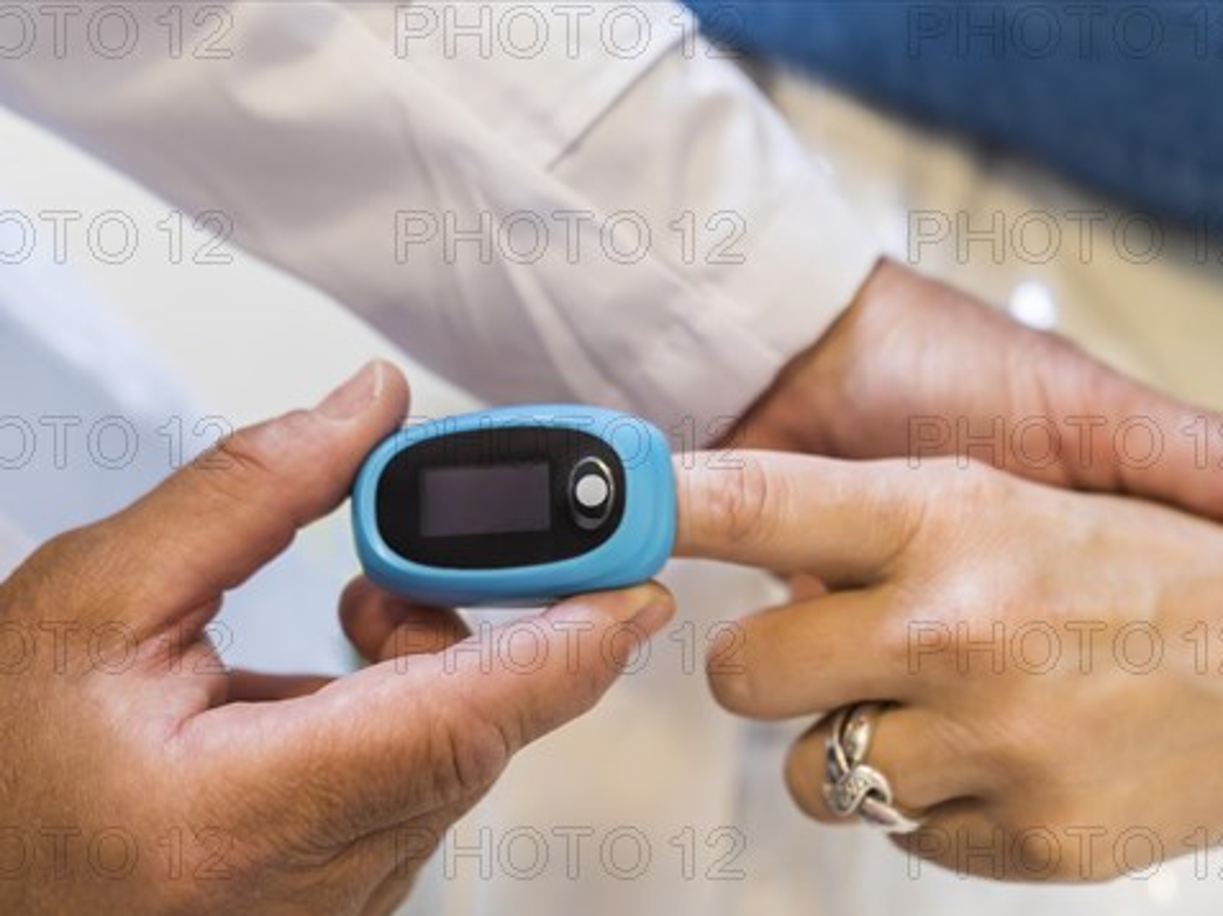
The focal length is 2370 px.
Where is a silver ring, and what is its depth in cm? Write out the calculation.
Location: (860, 776)
Opposite edges: (842, 709), (883, 830)
Span in pixels = sqrt((883 - 842)**2 + (830 - 709)**2) = 128 px
Actual span ~ 2.4 cm
Depth = focal length * actual span / span in pixels = 2370 * 2.4 / 128 = 44.4 cm
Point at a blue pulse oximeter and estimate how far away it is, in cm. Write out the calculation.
Location: (516, 506)
Opposite edges: (352, 522), (673, 491)
Span in pixels = sqrt((673 - 352)**2 + (522 - 491)**2) = 322 px
Actual span ~ 5.4 cm
Depth = focal length * actual span / span in pixels = 2370 * 5.4 / 322 = 39.7 cm
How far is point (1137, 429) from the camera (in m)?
0.47
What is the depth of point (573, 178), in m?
0.45
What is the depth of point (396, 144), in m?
0.45
